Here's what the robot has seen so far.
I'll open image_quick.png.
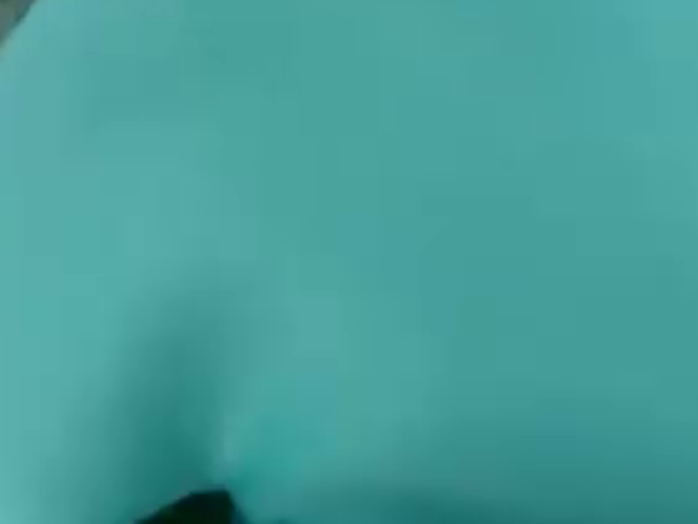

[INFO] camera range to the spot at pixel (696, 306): 12.6 cm.
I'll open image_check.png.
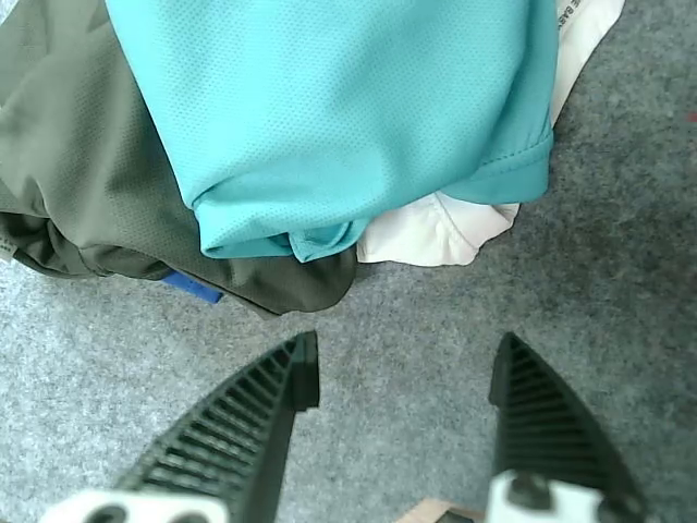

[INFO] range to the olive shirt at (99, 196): 19.1 cm.
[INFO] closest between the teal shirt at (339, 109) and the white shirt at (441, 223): The teal shirt.
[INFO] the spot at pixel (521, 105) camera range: 19.4 cm.
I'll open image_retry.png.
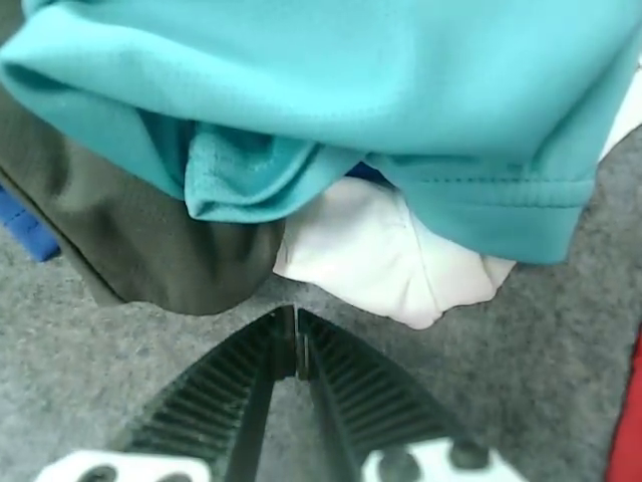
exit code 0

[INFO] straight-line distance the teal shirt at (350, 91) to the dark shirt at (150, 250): 6.7 cm.
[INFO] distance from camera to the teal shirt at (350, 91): 8.1 cm.
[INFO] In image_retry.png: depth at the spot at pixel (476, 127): 8.6 cm.
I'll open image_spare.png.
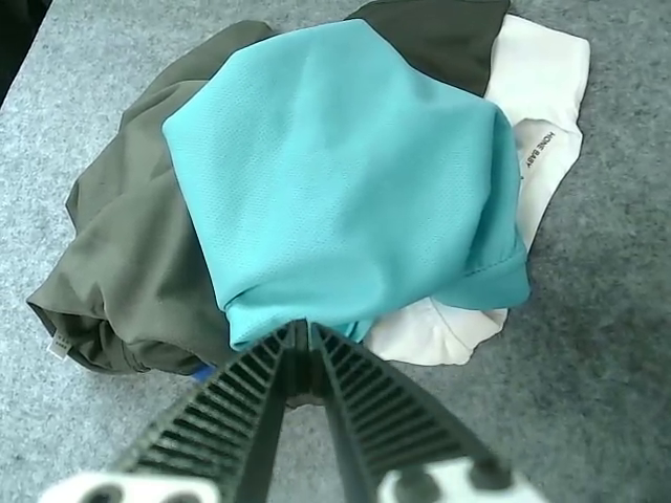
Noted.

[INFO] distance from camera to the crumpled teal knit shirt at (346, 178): 19.8 cm.
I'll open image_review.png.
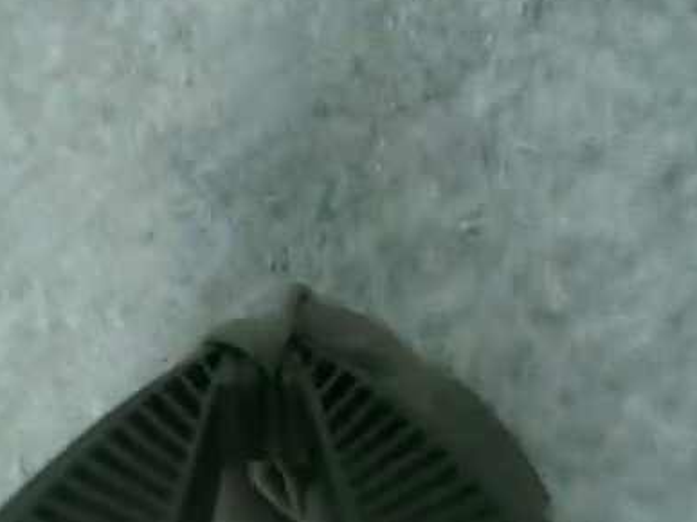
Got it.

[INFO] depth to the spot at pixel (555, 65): 25.2 cm.
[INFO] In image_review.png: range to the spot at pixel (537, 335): 24.1 cm.
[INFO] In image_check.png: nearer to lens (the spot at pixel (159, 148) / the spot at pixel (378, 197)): The spot at pixel (378, 197).
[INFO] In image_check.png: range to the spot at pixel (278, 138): 16.1 cm.
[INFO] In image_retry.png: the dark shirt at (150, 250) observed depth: 11.6 cm.
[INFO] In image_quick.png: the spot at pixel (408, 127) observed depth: 12.7 cm.
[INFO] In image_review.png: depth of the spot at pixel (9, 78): 29.8 cm.
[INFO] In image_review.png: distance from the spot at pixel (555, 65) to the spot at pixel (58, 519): 20.8 cm.
